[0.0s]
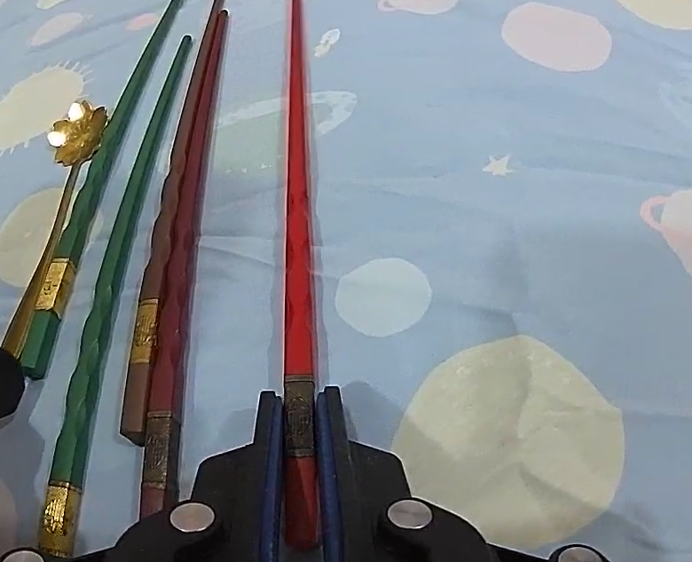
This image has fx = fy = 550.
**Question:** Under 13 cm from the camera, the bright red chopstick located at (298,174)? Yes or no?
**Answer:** No.

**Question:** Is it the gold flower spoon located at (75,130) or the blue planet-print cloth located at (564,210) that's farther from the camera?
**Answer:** The gold flower spoon.

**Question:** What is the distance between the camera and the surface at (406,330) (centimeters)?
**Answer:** 13.8 cm.

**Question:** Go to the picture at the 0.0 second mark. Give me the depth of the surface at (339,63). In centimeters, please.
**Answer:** 20.6 cm.

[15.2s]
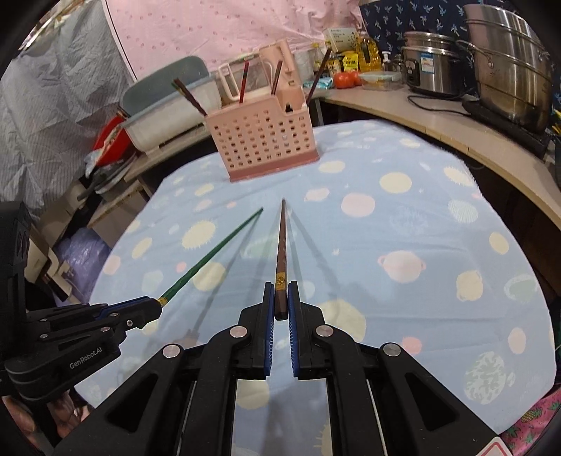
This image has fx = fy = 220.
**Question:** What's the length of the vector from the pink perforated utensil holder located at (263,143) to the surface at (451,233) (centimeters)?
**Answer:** 33.8 cm.

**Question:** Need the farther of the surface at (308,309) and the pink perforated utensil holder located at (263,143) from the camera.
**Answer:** The pink perforated utensil holder located at (263,143).

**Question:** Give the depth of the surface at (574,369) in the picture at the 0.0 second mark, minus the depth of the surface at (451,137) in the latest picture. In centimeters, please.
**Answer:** -17.9 cm.

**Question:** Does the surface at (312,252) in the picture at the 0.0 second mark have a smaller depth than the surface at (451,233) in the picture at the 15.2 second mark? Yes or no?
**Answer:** Yes.

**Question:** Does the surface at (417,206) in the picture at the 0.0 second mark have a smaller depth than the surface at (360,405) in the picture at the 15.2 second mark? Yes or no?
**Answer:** No.

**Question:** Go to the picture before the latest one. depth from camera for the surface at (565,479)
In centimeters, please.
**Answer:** 11.1 cm.

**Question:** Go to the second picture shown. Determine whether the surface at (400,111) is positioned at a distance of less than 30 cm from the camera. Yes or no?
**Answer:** No.

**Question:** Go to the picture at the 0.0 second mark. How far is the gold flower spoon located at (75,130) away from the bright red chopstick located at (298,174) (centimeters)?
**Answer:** 9.4 cm.

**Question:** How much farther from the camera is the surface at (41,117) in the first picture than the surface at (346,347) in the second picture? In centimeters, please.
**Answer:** 15.0 cm.

